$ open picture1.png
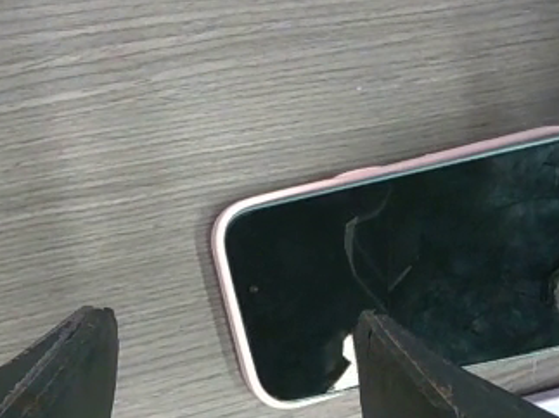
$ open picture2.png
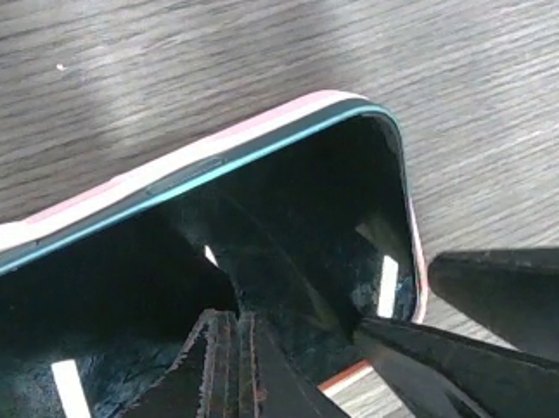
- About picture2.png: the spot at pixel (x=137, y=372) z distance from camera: 15 cm
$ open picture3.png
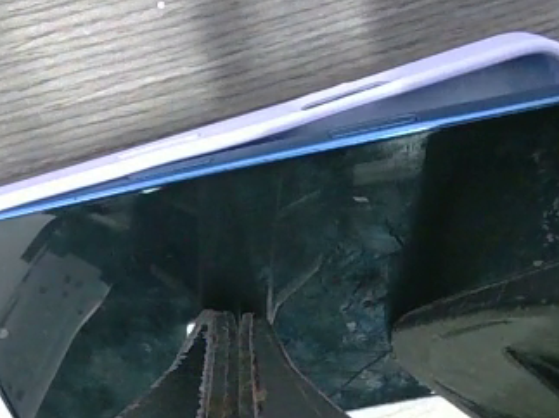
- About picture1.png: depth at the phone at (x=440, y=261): 24 cm
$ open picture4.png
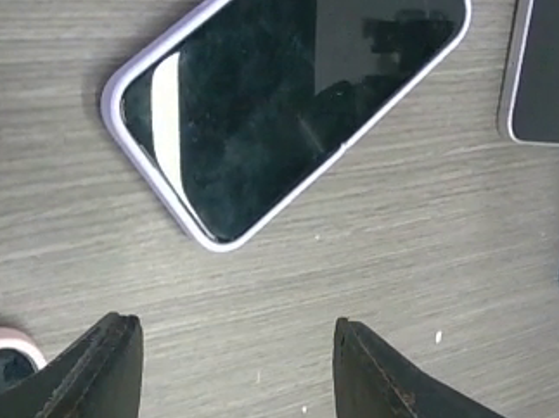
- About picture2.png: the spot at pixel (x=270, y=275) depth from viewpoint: 16 cm
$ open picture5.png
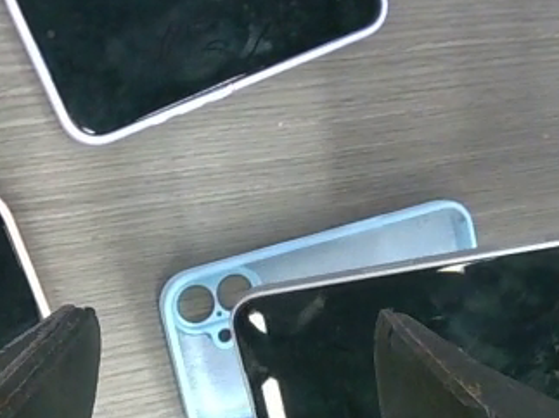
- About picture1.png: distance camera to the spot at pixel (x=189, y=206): 24 cm
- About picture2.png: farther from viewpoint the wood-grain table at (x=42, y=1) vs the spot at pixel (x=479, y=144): the spot at pixel (x=479, y=144)
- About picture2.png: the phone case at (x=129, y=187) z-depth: 14 cm
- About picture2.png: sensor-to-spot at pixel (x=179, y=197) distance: 14 cm
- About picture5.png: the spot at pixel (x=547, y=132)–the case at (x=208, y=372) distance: 21 cm
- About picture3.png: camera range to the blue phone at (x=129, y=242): 14 cm
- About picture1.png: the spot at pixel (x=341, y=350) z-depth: 24 cm
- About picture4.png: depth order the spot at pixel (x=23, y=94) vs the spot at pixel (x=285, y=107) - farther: the spot at pixel (x=285, y=107)
